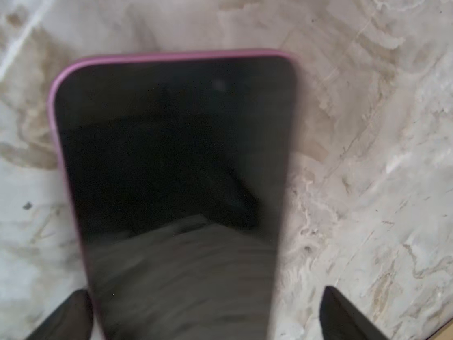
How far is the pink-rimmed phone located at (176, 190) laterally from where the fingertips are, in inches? Roughly 0.4 inches to the left.
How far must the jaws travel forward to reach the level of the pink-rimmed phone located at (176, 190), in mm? Still 21 millimetres.
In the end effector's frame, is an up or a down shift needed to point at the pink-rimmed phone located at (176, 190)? It's up in the gripper's frame.
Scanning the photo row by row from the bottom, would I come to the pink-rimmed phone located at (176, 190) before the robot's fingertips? No.
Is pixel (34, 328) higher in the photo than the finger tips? No.
